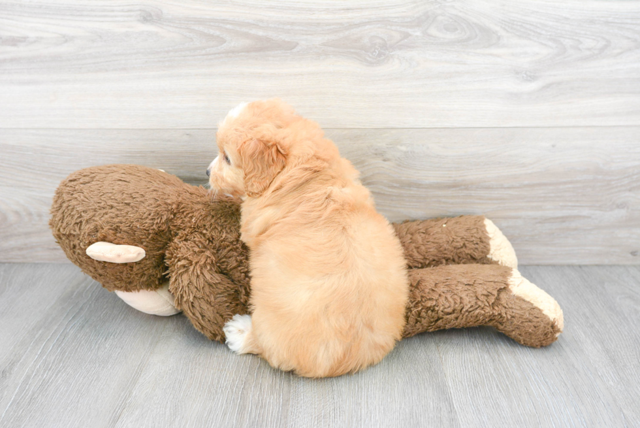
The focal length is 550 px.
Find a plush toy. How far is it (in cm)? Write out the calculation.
Location: (214, 259)
Edge pixels: (49, 223), (555, 302)
Size in pixels = √((555 − 49)² + (302 − 223)²) = 512 px
Real size ≈ 61.2 cm
Depth = focal length × real size ÷ size in pixels = 550 × 61.2 ÷ 512 = 65.7 cm
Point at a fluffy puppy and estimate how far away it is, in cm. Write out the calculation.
Location: (309, 246)
Edge pixels: (258, 101), (352, 372)
Size in pixels = √((352 − 258)² + (372 − 101)²) = 287 px
Real size ≈ 31.2 cm
Depth = focal length × real size ÷ size in pixels = 550 × 31.2 ÷ 287 = 59.8 cm
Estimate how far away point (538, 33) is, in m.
0.70
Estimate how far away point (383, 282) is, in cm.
60.8
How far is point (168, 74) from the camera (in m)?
0.72
